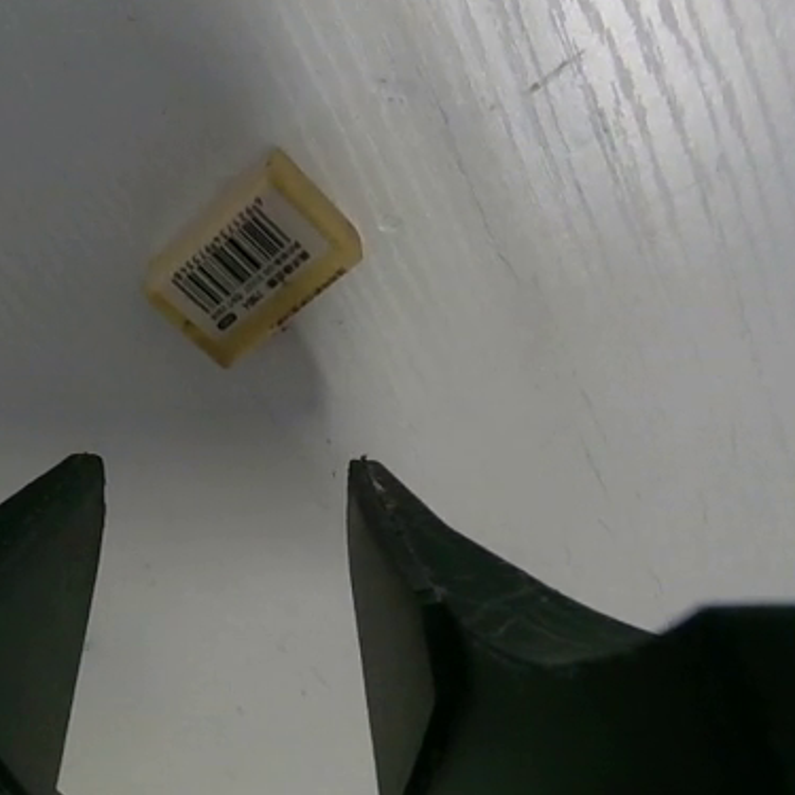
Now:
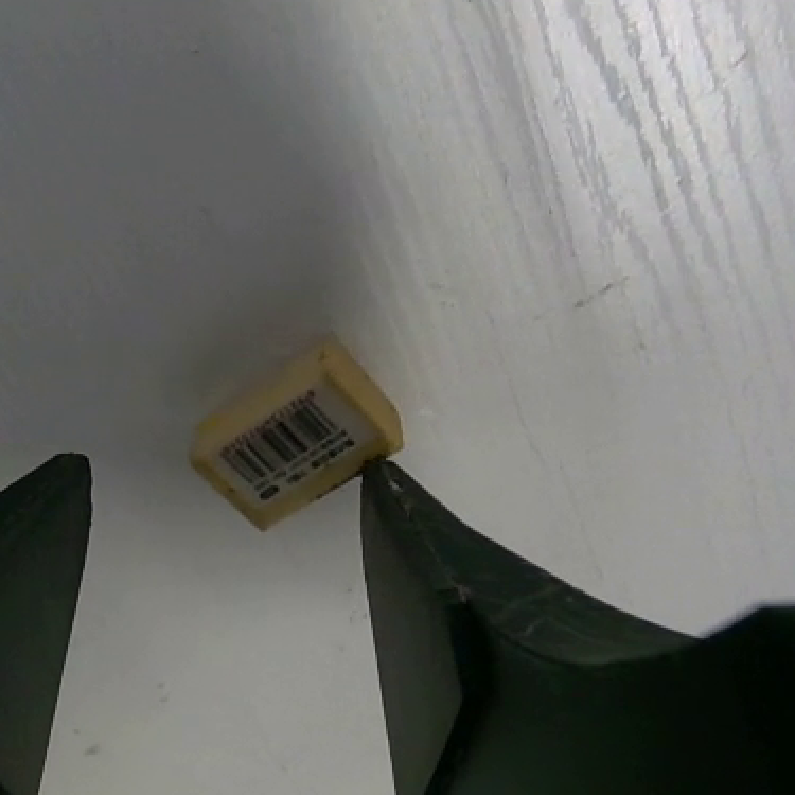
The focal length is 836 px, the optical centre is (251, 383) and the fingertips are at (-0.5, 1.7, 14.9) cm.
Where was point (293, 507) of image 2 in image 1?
[254, 337]
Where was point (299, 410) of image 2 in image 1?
[248, 221]
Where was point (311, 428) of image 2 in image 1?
[263, 242]
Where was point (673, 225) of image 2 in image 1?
out of view
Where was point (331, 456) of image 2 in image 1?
[287, 273]
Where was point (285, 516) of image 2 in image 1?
[246, 348]
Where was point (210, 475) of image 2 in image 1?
[166, 308]
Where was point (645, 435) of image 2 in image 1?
[619, 234]
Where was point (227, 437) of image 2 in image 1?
[178, 264]
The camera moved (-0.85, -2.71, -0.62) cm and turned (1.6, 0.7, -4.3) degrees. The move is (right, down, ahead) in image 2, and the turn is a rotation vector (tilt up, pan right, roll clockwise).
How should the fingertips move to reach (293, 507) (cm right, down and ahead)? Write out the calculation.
Match in image 1: (254, 337)
Lens distortion: small
With the camera's turn undone = (254, 337) rotated by (-1.6, -0.7, 4.3) degrees = (246, 360)
Parallax in y = 360 - 507 = -147 px
Pixels from centre = 360 - 383 = -23 px
Depth = (focal length × move down - pixels from centre × move ahead) / parallax = (836 × (-2.71) - (-23) × (-0.62)) / (-147) = (-2265.56 - 14.26) / (-147) = -2279.82 / (-147) = 15.5 cm
Right of the camera = (x - centre x) × depth / focal length = (293 - 251) × 15.5 / 836 = 0.8 cm
Down from the camera = (y - centre y) × depth / focal length = (507 - 383) × 15.5 / 836 = 2.3 cm
From the fingertips = (right, down, depth) - fingertips = (0.8, 2.3, 15.5) - (-0.5, 1.7, 14.9) = (1.3, 0.6, 0.6) cm
Between the fingers? yes
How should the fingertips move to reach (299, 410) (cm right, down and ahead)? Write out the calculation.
Match in image 1: (248, 221)
Lens distortion: small
With the camera's turn undone = (248, 221) rotated by (-1.6, -0.7, 4.3) degrees = (249, 245)
Parallax in y = 245 - 410 = -165 px
Pixels from centre = 245 - 383 = -138 px
Depth = (focal length × move down - pixels from centre × move ahead) / parallax = (836 × (-2.71) - (-138) × (-0.62)) / (-165) = (-2265.56 - 85.56) / (-165) = -2351.12 / (-165) = 14.2 cm
Right of the camera = (x - centre x) × depth / focal length = (299 - 251) × 14.2 / 836 = 0.8 cm
Down from the camera = (y - centre y) × depth / focal length = (410 - 383) × 14.2 / 836 = 0.5 cm
From the fingertips = (right, down, depth) - fingertips = (0.8, 0.5, 14.2) - (-0.5, 1.7, 14.9) = (1.3, -1.2, -0.7) cm
Between the fingers? maybe
